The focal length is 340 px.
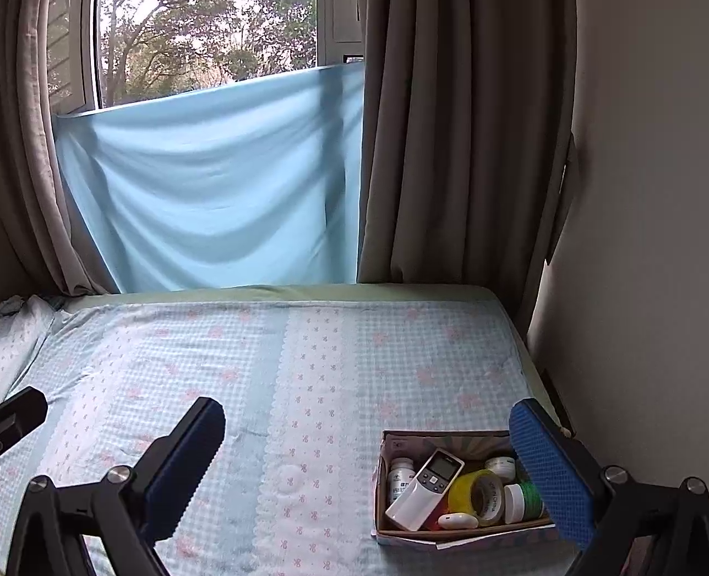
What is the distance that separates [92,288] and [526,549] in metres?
1.556

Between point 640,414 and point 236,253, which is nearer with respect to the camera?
point 640,414

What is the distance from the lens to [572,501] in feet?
0.204

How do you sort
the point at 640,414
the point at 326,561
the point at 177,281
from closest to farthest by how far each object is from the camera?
1. the point at 326,561
2. the point at 640,414
3. the point at 177,281

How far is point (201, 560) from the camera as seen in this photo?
0.384 meters

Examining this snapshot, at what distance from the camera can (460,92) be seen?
2.293 feet

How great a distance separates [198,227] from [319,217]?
447 millimetres

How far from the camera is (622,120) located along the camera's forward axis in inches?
19.17

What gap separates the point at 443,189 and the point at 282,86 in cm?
57.3

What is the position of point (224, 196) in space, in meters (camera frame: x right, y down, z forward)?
(-0.442, -0.316, 1.070)

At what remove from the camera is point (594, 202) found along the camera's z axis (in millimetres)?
650

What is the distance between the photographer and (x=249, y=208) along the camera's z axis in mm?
1096

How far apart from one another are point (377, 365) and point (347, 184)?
0.603 meters

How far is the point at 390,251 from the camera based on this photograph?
3.229 ft

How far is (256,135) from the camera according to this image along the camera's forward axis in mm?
960

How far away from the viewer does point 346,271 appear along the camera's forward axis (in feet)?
4.095

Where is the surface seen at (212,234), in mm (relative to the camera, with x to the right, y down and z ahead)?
(-514, -197, 1147)

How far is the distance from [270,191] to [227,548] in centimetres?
99.6

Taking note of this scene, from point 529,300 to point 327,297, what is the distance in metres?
0.614

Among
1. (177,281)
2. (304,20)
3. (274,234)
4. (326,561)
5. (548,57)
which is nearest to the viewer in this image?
(326,561)

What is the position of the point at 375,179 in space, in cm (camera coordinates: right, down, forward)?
(5.3, -28.1, 84.4)

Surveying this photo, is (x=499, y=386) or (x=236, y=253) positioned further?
(x=236, y=253)

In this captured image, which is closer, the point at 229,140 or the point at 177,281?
the point at 229,140
